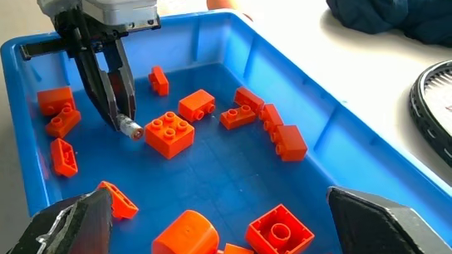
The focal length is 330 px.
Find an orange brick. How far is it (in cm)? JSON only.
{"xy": [170, 134], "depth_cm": 26.3}
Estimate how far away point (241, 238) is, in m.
0.229
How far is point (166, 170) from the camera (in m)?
0.267
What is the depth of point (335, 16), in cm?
49.7
